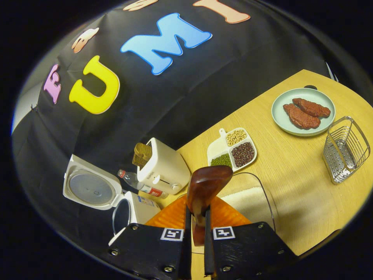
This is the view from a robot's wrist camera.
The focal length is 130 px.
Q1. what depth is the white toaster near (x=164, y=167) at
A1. 36.0 cm

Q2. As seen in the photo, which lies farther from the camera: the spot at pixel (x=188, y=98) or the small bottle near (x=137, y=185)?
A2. the spot at pixel (x=188, y=98)

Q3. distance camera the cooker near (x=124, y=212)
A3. 29.2 cm

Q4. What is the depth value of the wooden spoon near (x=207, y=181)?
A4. 7.5 cm

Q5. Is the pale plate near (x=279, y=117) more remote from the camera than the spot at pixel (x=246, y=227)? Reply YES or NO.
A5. YES

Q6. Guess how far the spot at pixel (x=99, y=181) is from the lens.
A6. 32.2 cm

